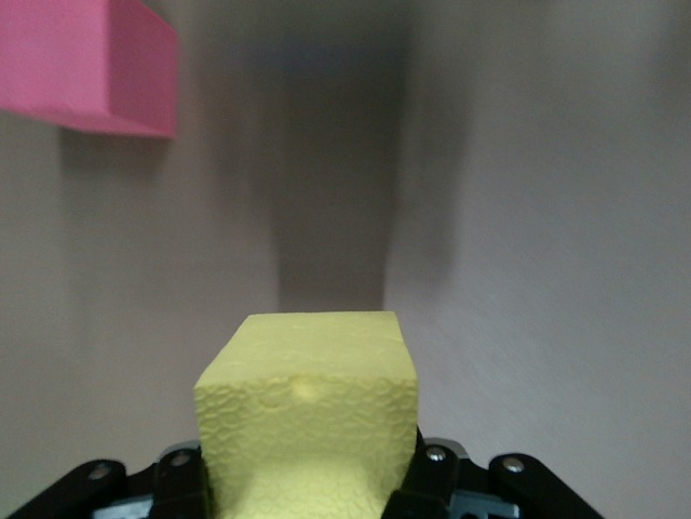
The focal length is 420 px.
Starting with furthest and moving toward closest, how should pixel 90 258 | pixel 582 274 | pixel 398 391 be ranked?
1. pixel 90 258
2. pixel 582 274
3. pixel 398 391

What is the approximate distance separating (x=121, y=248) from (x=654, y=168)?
29.8cm

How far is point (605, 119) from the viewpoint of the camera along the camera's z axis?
20.3 centimetres

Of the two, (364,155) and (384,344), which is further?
(364,155)

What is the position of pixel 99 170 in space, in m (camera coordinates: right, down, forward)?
(-0.152, -0.056, 0.254)

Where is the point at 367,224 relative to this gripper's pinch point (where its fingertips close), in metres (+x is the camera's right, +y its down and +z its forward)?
(0.021, -0.080, 0.066)

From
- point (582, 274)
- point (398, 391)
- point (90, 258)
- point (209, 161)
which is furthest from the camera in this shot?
point (90, 258)

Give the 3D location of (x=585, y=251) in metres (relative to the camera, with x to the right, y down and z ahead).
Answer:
(0.121, -0.005, 0.212)

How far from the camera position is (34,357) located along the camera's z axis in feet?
0.921

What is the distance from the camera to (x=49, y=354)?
10.96 inches

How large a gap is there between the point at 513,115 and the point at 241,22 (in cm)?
15.5

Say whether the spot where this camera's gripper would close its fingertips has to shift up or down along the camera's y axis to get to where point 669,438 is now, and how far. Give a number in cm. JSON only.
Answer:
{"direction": "down", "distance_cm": 3.2}

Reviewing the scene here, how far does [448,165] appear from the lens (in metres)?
0.219

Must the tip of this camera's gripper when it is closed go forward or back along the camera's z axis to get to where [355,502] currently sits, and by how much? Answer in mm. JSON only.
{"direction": "back", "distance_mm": 55}

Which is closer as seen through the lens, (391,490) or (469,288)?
(391,490)

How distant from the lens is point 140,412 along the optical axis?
272 mm

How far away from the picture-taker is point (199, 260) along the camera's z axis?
0.821ft

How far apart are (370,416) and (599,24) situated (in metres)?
0.212

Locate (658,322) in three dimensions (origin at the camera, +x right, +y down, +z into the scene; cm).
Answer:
(15.7, 3.1, 21.0)

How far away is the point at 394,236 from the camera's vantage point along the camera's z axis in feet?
0.749

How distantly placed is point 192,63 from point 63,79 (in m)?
0.074

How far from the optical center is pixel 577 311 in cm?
21.6

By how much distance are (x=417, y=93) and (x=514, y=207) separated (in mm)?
78

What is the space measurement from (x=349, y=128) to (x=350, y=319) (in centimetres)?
11.7

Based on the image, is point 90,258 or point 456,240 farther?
point 90,258

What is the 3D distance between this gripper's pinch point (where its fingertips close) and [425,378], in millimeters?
90

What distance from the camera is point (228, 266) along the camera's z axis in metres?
0.248
